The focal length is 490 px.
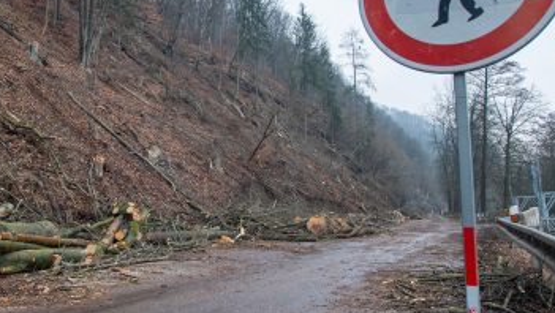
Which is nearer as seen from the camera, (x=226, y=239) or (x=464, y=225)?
(x=464, y=225)

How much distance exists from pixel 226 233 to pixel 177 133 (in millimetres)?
9434

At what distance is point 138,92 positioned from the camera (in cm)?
2388

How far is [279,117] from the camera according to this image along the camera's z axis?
42794 millimetres

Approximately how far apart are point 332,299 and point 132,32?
1092 inches

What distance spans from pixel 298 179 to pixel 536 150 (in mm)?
23686

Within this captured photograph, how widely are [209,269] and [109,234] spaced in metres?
2.60

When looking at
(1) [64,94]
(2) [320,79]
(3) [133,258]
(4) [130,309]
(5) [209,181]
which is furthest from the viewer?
(2) [320,79]

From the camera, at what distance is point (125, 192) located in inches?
543

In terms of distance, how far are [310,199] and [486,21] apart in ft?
92.4

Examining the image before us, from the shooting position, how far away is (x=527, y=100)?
39782mm

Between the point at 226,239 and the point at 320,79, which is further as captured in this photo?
the point at 320,79

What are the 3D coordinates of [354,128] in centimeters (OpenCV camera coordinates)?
(879, -331, 5998)

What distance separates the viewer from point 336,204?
3373cm

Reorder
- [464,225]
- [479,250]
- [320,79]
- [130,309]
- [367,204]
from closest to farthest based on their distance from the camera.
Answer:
[464,225], [130,309], [479,250], [367,204], [320,79]

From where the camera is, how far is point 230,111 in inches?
1342

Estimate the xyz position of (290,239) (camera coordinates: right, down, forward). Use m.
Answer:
(0.33, 2.59, 15.76)

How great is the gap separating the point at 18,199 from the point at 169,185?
687 cm

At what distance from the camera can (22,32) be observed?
63.0 ft

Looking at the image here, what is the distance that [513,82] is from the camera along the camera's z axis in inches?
1524

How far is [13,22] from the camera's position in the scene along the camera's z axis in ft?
63.7

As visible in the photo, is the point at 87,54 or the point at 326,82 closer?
the point at 87,54

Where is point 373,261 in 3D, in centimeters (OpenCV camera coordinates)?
(194, 218, 1083)
